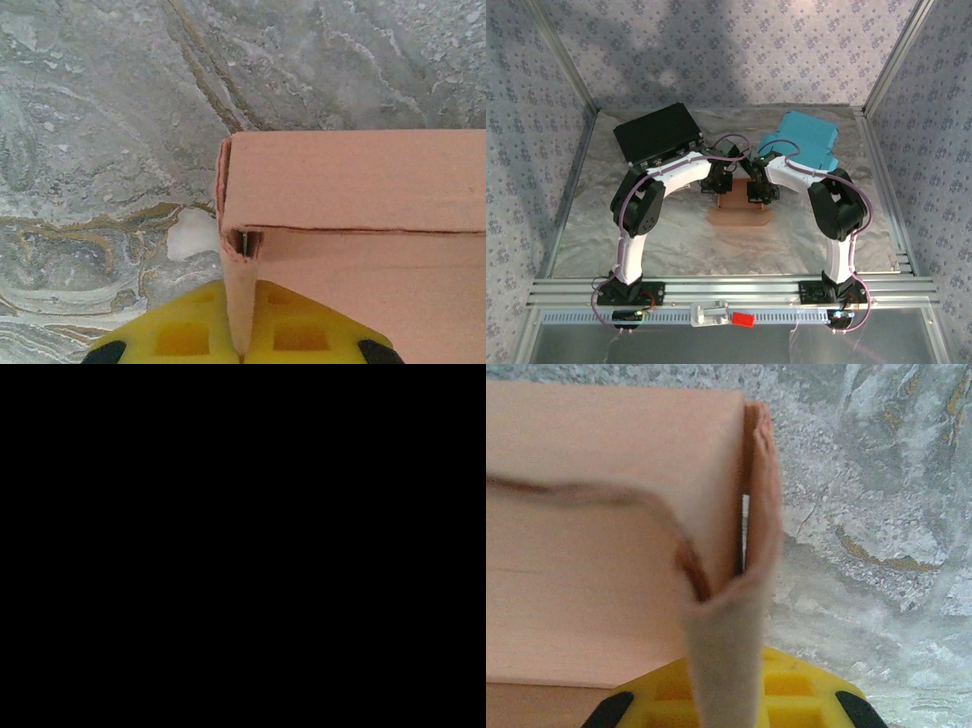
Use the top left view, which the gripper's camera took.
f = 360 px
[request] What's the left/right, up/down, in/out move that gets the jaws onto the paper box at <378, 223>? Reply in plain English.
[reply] Expressed in the hand's own frame, the displacement to the paper box at <378, 223> is 0.024 m to the right, 0.036 m up and 0.016 m back.
